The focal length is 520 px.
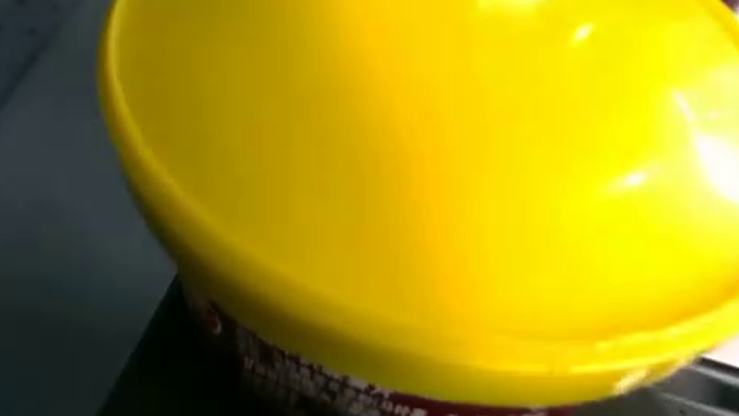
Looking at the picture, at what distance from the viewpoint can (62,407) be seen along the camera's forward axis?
0.22 m

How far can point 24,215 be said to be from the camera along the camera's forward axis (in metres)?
0.25

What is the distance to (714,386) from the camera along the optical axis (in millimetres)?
469

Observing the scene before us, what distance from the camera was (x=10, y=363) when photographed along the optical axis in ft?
0.72

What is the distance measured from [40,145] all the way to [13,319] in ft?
0.33

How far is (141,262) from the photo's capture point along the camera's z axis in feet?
0.84

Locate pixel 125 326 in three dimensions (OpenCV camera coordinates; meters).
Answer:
(-0.118, 0.058, 0.240)

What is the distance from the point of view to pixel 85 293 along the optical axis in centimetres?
24.3

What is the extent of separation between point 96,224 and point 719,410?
1.666 ft

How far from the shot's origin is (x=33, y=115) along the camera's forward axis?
283mm

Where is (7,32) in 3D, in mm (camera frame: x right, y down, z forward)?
(-198, -96, 266)

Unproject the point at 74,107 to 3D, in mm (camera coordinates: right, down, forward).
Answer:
(-174, -59, 292)

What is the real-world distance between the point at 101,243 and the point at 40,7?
5.99 inches

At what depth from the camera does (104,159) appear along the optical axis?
28.0 cm

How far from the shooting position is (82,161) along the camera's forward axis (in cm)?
27.6
